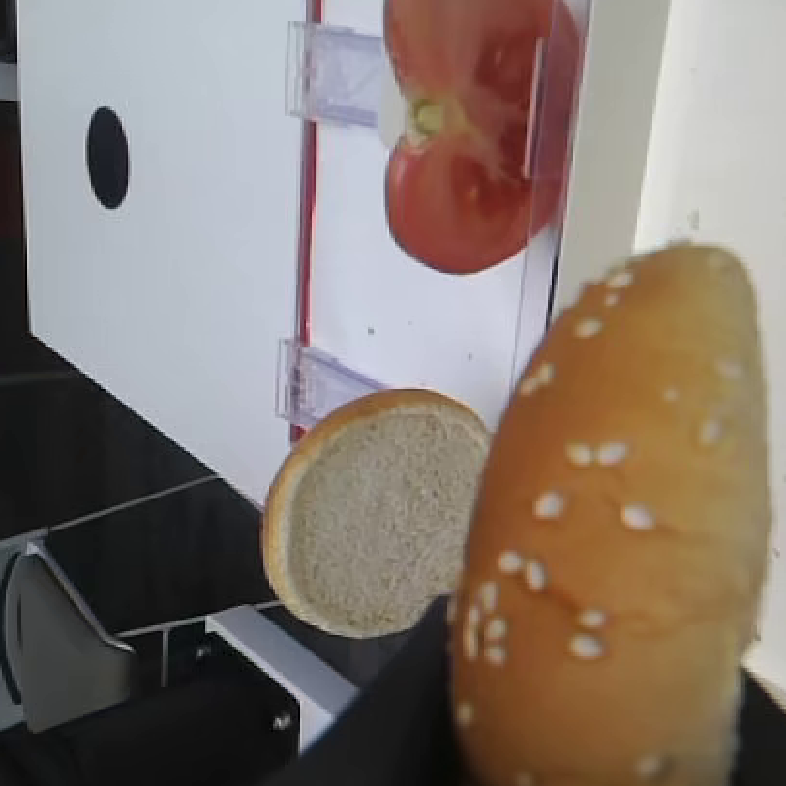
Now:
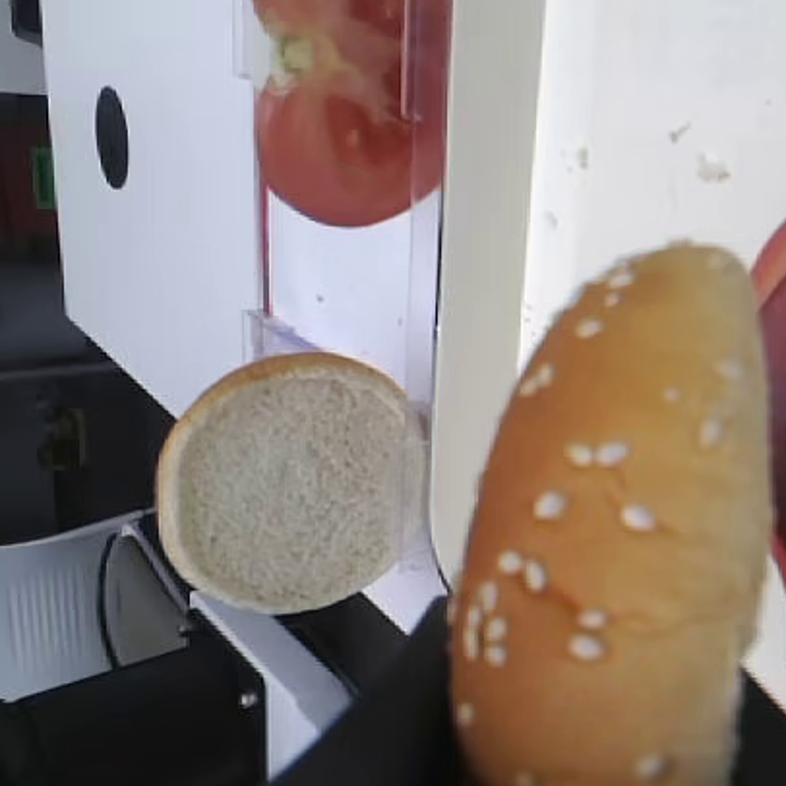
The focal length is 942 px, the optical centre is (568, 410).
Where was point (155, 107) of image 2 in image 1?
[169, 132]
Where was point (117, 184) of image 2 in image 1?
[111, 205]
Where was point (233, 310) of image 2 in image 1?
[265, 339]
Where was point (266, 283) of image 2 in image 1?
[304, 313]
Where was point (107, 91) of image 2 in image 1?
[104, 112]
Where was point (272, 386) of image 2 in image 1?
[377, 421]
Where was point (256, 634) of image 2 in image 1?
[284, 655]
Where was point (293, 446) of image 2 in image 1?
[391, 478]
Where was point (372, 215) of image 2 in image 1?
[480, 263]
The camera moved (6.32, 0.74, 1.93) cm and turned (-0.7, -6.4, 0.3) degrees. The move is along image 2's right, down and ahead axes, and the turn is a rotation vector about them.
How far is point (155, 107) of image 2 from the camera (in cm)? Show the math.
Same point in image 1: (169, 132)
Lens distortion: small
Without the rotation = (169, 132) rotated by (0.7, 6.4, -0.3) degrees = (285, 132)
Parallax in x = 285 - 155 = 130 px
Pixels from centre = 285 - 568 = -283 px
Depth = (focal length * move right - pixels from centre * move ahead) / parallax = (942 * 6.32 - (-283) * 1.93) / 130 = (5953.44 - (-546.19)) / 130 = 6499.63 / 130 = 50.0 cm
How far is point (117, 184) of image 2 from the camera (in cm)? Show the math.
Same point in image 1: (111, 205)
Lens distortion: small
Without the rotation = (111, 205) rotated by (0.7, 6.4, -0.3) degrees = (233, 205)
Parallax in x = 233 - 117 = 116 px
Pixels from centre = 233 - 568 = -335 px
Depth = (focal length * move right - pixels from centre * move ahead) / parallax = (942 * 6.32 - (-335) * 1.93) / 116 = (5953.44 - (-646.55)) / 116 = 6599.99 / 116 = 56.9 cm
